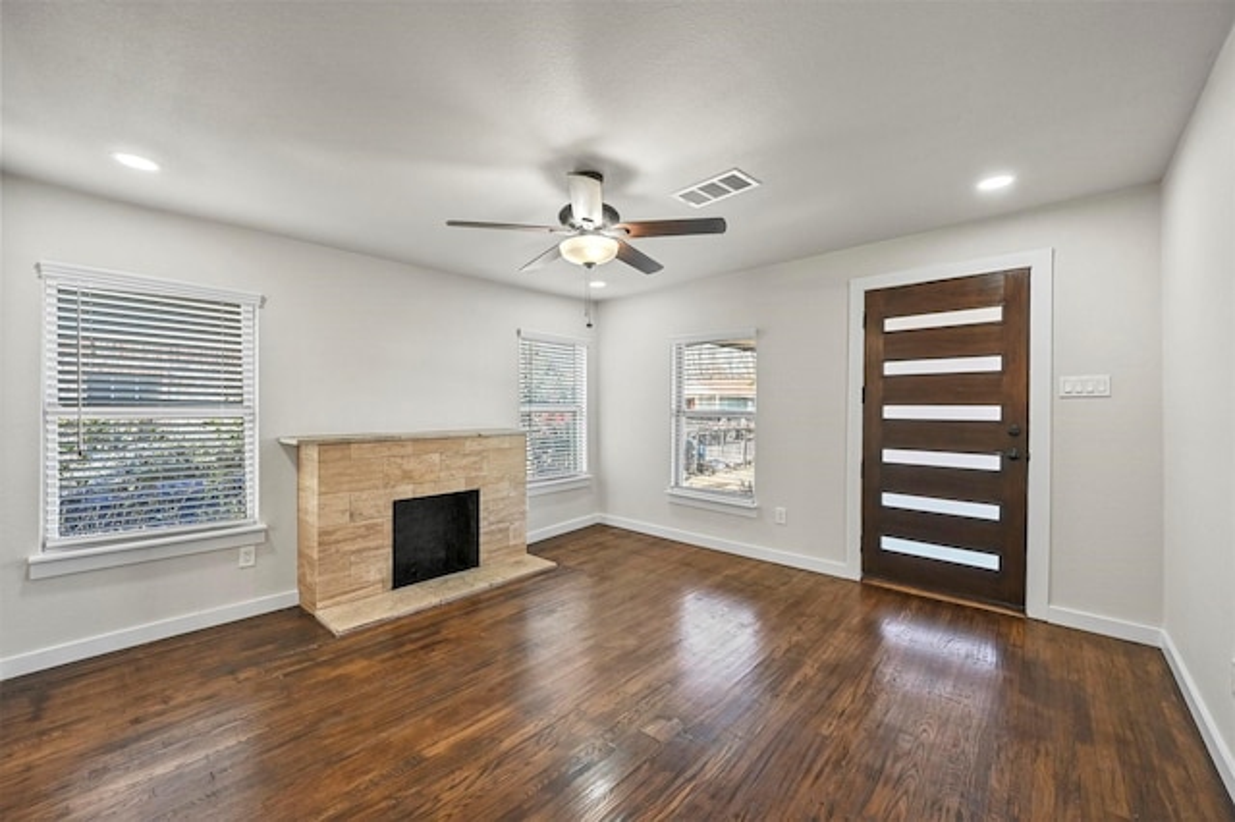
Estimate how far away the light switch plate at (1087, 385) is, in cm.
295.5
